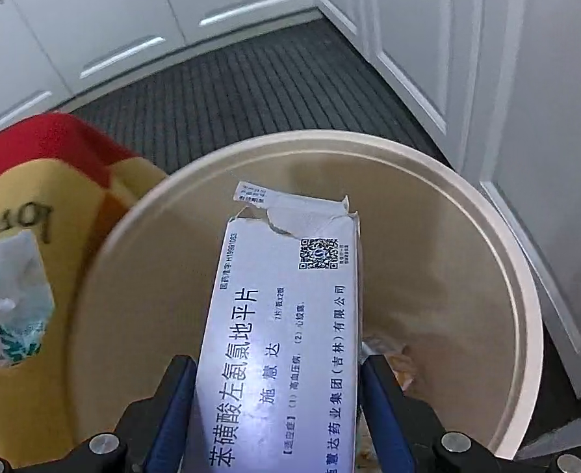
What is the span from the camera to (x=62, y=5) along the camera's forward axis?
97.7 centimetres

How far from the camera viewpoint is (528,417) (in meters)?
0.143

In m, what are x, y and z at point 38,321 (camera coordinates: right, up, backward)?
(-0.089, -0.029, -0.120)

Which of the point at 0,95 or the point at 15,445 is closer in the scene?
the point at 15,445

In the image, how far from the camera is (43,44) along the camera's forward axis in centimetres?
105.3

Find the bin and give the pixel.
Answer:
(528, 298)

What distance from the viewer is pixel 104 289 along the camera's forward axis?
23.5 centimetres

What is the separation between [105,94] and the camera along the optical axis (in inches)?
50.82

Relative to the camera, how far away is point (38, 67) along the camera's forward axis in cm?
111.2

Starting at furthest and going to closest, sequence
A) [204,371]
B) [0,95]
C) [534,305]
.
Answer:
1. [0,95]
2. [534,305]
3. [204,371]

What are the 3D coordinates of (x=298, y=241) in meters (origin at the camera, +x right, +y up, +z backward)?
(0.003, -0.002, -0.136)

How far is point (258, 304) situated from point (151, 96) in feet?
4.141

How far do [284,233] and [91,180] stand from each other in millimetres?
175

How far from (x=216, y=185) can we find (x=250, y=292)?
16.9 cm

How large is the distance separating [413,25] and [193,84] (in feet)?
2.480

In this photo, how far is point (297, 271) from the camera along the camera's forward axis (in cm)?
12.8

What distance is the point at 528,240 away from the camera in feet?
1.751

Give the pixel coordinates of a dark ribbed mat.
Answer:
[255, 83]

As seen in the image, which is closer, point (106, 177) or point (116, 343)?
point (116, 343)
